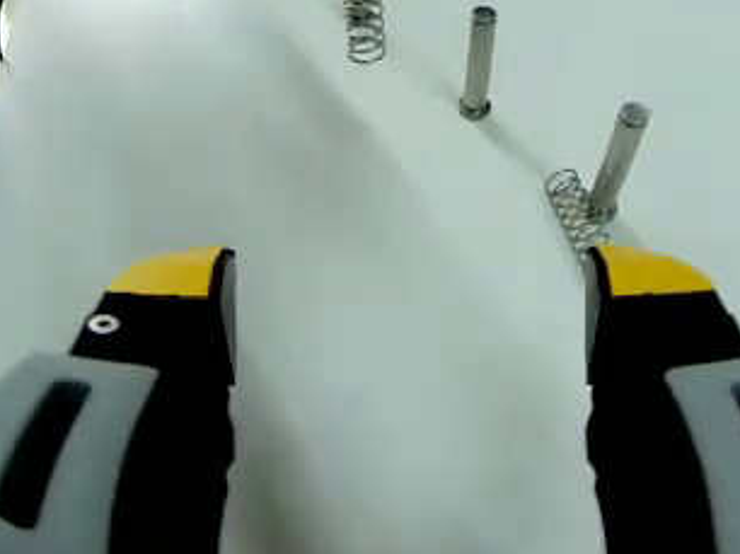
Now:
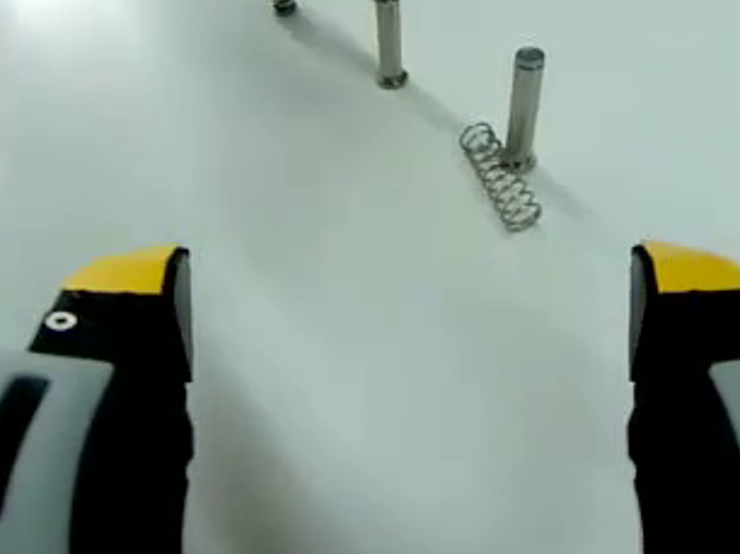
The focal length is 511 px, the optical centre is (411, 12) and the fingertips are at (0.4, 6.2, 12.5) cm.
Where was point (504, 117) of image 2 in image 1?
[593, 167]
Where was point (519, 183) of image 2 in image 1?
[599, 231]
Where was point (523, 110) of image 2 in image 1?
[616, 164]
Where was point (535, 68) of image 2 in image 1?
[637, 126]
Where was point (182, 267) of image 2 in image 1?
[228, 269]
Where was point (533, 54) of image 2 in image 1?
[637, 111]
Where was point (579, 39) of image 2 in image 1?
[661, 82]
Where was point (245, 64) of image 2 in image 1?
[309, 73]
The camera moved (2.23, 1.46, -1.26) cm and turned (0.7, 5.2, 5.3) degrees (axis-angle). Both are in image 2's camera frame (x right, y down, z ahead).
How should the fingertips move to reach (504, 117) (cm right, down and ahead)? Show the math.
In image 1: (593, 167)
Lens distortion: too large to triangulate
Estimated depth ≈ 23.9 cm
Right of the camera = (x − centre x) × depth ÷ focal length = (504 − 411) × 23.9 ÷ 511 = 4.3 cm
Down from the camera = (y − centre y) × depth ÷ focal length = (117 − 12) × 23.9 ÷ 511 = 4.9 cm
Offset = (right, down, depth) − fingertips = (4.3, 4.9, 23.9) − (0.4, 6.2, 12.5) = (3.9, -1.3, 11.4) cm
Between the fingers? no
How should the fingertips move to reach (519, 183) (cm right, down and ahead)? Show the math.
In image 1: (599, 231)
Lens distortion: too large to triangulate
Estimated depth ≈ 19.3 cm
Right of the camera ≈ 4.3 cm
Down from the camera ≈ 6.8 cm
Offset = (right, down, depth) − fingertips = (4.3, 6.8, 19.3) − (0.4, 6.2, 12.5) = (3.9, 0.6, 6.8) cm
Between the fingers? no
